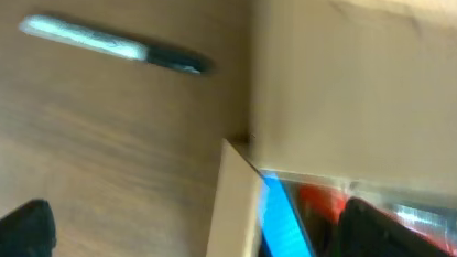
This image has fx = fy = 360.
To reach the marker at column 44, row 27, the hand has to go left.
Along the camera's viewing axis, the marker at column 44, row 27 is 26 cm out.
